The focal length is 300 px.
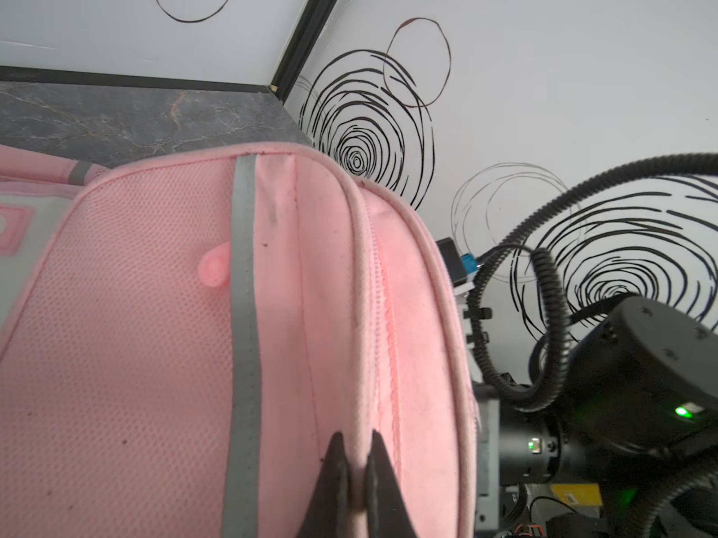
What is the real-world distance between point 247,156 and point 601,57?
0.48m

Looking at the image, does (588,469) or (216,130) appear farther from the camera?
(216,130)

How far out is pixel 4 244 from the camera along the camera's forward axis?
179mm

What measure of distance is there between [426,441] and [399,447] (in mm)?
11

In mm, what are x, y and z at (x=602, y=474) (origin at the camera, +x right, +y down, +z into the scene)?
(146, 115, 179)

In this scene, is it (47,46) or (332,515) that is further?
(47,46)

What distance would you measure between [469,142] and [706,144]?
0.925 ft

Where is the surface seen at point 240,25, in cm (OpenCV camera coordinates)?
(-18.6, -35.8, 47.6)

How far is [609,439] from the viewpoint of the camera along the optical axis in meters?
0.16

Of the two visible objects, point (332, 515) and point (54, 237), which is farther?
point (54, 237)

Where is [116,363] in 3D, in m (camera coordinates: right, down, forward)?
(-0.110, 0.040, 0.134)

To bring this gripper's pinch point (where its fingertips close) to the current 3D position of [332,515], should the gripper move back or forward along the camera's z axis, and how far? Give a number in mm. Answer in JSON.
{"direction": "back", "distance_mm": 32}

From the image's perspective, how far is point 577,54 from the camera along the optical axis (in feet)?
1.32

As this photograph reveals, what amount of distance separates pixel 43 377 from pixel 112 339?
0.108ft

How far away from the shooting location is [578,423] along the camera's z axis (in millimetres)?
167

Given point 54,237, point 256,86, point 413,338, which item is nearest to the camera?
point 413,338

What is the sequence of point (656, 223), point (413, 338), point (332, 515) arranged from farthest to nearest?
point (656, 223), point (413, 338), point (332, 515)

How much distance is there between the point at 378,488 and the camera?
68 mm

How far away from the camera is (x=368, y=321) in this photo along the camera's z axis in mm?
100

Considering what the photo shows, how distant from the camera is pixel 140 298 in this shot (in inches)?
5.67

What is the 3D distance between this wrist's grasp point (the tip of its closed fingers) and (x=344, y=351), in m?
0.03

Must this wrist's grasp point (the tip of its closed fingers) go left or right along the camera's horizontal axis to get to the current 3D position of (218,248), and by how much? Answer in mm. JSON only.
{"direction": "left", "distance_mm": 69}

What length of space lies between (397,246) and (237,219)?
8.2 centimetres

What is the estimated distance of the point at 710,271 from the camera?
41.4 centimetres

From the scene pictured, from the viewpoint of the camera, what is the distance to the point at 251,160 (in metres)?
0.17

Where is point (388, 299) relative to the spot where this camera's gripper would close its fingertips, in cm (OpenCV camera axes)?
(1.3, -4.1, 2.3)

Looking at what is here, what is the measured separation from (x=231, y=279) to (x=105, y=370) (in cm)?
6.6
